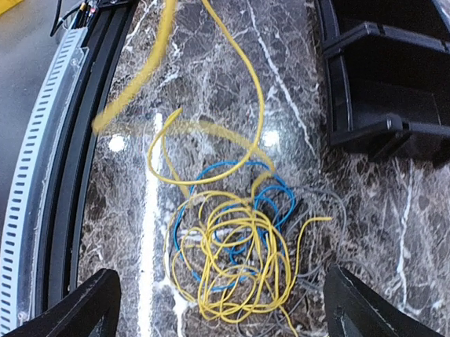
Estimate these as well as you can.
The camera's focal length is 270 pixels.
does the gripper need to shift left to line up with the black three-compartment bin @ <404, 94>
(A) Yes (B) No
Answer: B
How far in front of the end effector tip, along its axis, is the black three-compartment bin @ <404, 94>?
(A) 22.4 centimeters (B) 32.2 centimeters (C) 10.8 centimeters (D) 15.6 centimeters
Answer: A
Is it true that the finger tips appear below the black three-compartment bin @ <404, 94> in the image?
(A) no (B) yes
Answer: B
